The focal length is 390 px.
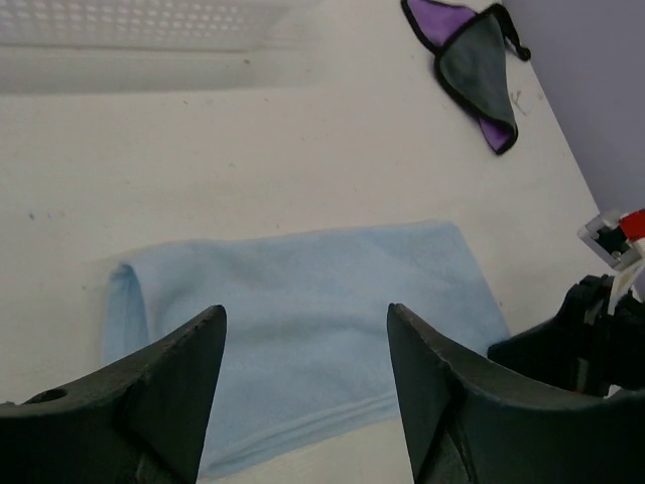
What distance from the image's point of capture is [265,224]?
14.20 inches

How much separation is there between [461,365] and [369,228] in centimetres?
32.9

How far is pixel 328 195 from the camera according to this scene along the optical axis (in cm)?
40.3

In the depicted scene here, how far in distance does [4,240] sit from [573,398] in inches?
13.20

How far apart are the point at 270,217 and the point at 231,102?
0.123m

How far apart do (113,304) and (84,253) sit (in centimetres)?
4.4

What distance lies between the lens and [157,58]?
0.362 meters

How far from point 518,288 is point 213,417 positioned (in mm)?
388

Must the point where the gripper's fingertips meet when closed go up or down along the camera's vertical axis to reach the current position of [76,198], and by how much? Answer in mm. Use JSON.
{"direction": "up", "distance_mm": 60}

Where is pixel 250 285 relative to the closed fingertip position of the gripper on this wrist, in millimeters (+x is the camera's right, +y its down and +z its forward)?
(-59, 10, 188)

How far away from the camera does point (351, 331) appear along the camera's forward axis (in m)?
0.367

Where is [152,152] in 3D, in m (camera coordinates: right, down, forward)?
(-0.151, -0.079, 0.334)

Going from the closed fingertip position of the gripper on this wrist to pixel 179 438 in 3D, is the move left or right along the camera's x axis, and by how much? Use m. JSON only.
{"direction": "left", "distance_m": 0.030}

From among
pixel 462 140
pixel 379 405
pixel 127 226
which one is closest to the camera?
pixel 127 226

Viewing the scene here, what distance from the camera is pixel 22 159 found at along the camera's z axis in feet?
0.944

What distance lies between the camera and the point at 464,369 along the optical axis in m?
0.085

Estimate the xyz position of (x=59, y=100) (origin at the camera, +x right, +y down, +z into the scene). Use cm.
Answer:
(-21.6, -11.6, 31.2)

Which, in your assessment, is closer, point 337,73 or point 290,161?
point 290,161

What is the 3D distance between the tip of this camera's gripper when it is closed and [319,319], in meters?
0.212

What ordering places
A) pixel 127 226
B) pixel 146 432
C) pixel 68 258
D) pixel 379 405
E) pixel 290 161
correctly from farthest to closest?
pixel 290 161
pixel 379 405
pixel 127 226
pixel 68 258
pixel 146 432

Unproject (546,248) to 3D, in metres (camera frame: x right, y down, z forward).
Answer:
(0.303, 0.005, 0.542)

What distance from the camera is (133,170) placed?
0.322 meters

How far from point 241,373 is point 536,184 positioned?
0.501 m

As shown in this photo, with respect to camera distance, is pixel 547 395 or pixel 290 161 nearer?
pixel 547 395

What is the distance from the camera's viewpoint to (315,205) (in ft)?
1.285

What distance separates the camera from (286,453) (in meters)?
0.310

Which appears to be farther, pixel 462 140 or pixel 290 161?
pixel 462 140
